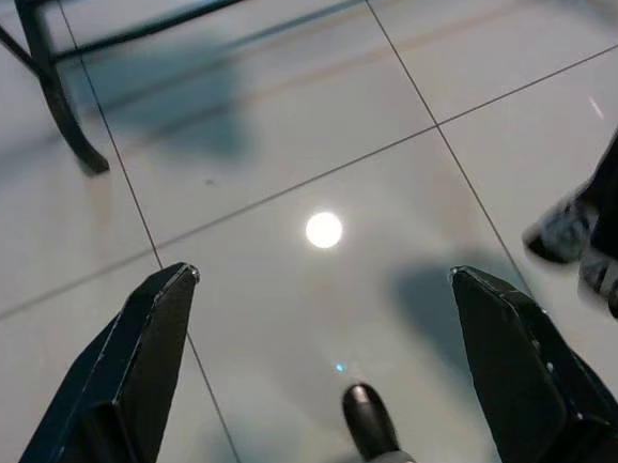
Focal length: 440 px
Q: Along the viewing direction, how far away is the point at (438, 11), in cm?
A: 82.0
Q: In this picture, how far from the camera is the point at (330, 459), in cm?
A: 63.6
Q: In this picture, how far from the camera is the point at (335, 400), in cm?
A: 65.5
Q: What is the Euclidean distance between the point at (438, 11) and the point at (96, 139), in cm?
A: 67.3
Q: Range to the point at (387, 392), in cm?
A: 65.9
Q: What's the depth to the point at (96, 139), in cm?
A: 73.1
Q: Could you work out the distance between the point at (330, 459) and the point at (149, 244), in cm?
A: 42.8
